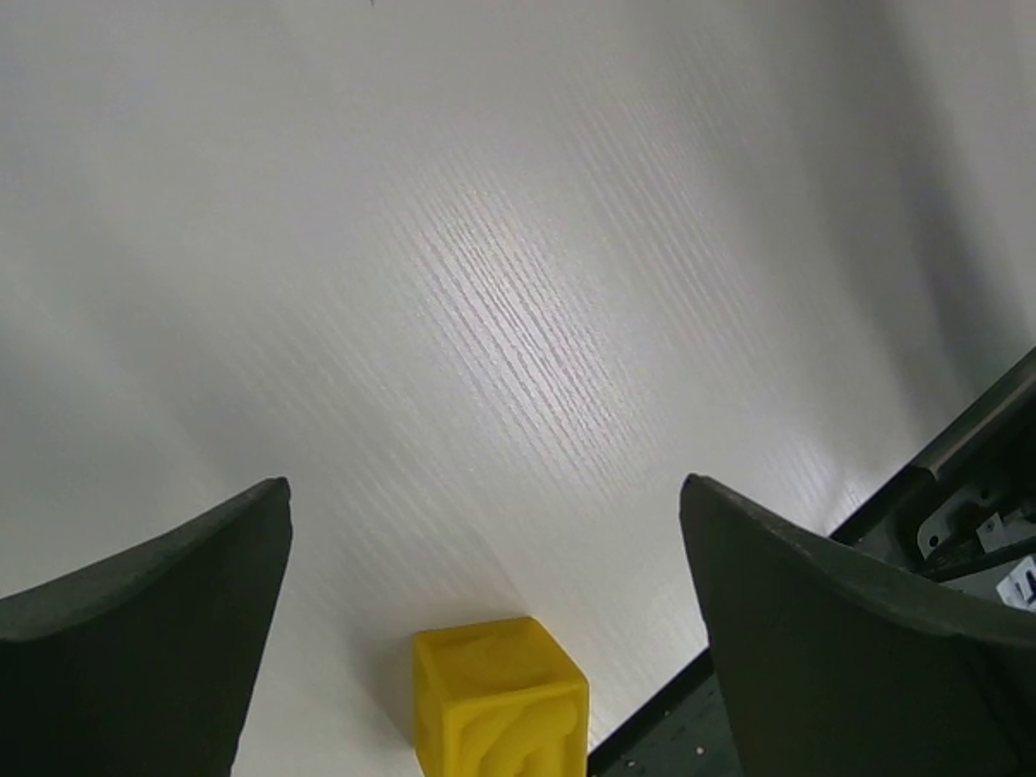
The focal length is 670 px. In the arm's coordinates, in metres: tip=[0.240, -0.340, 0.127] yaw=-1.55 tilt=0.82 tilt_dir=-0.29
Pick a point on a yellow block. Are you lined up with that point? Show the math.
Yellow block: pixel (499, 693)
Going straight down, the gripper lands at: (394, 429)
Offset right in the image ≈ 0.026 m
Offset up in the image ≈ -0.089 m
Image right, in the arm's axes = (cos(yaw), sin(yaw)) = (cos(-1.55), sin(-1.55)) = (0.021, -1.000)
Image up, in the arm's axes = (-sin(yaw), cos(yaw)) = (1.000, 0.021)
Move = offset right × image right + offset up × image up = 0.026 × (0.021, -1.000) + (-0.089) × (1.000, 0.021) = (-0.088, -0.028) m
New position = tip + move = (0.240, -0.340) + (-0.088, -0.028) = (0.152, -0.368) m
Length of the move = √((-0.088)² + (-0.028)²) = 0.092 m
Lined up (within 0.02 m)? 0.092 ≥ 0.02, so no
